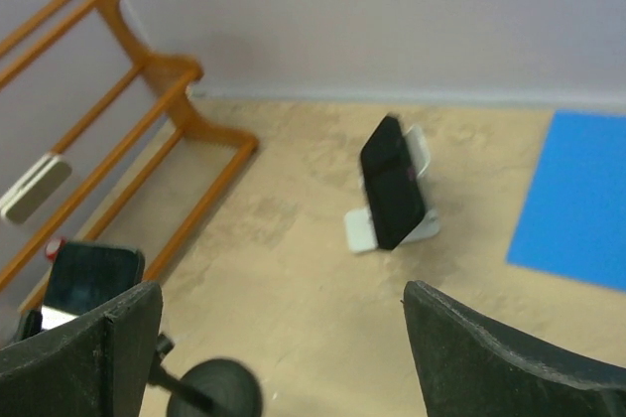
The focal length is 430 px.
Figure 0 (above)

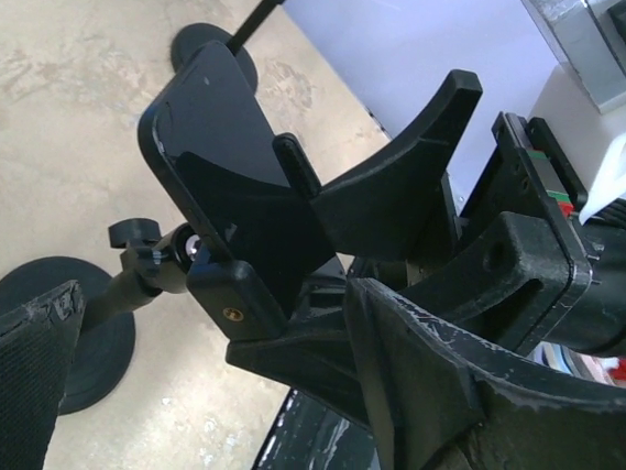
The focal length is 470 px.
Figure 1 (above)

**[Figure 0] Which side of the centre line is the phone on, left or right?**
left

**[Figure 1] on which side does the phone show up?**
left

